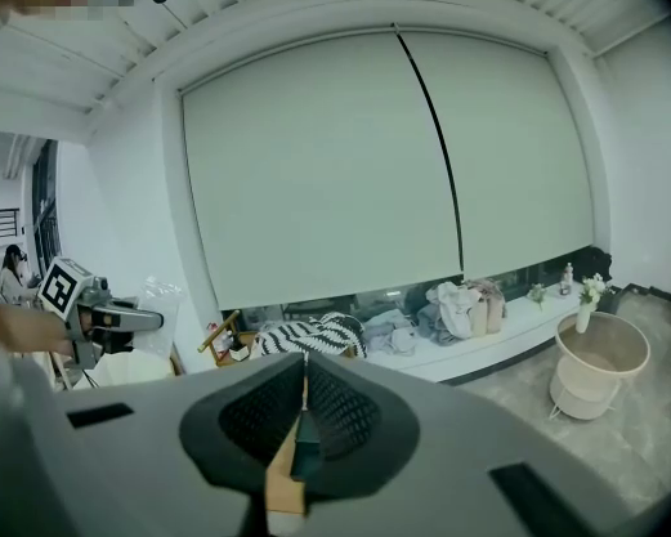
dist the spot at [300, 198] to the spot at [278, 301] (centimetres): 70
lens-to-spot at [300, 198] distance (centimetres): 113
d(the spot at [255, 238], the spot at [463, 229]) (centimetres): 134
